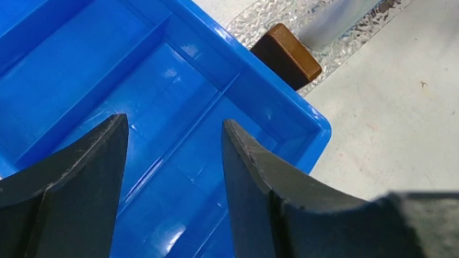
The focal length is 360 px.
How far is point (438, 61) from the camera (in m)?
0.46
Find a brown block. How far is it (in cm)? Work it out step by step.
Position in the image: (287, 54)
Endpoints: (264, 34), (310, 81)
Apparent size = √((310 - 264)² + (81 - 34)²) = 66 px
Actual size ≈ 5.9 cm
Depth = focal length · actual size / apparent size = 360 · 5.9 / 66 = 32.2 cm
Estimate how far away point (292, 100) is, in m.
0.30
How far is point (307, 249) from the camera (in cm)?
5.1
